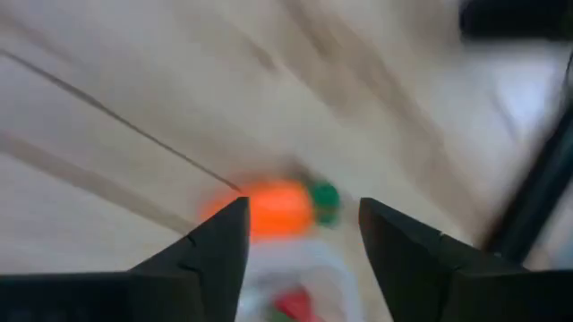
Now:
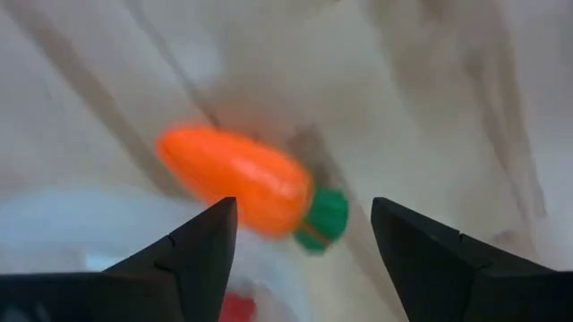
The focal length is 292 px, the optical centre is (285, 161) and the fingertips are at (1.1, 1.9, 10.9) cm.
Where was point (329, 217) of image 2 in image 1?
[330, 202]
